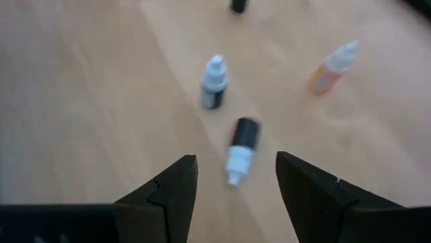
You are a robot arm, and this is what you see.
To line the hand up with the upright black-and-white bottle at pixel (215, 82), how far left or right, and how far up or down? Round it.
left by 0 inches, up by 1 inch
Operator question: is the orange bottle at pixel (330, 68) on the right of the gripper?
yes
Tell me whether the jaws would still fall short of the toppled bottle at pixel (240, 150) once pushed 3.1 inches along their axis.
no
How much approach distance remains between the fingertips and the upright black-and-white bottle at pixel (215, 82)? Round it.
about 2 inches
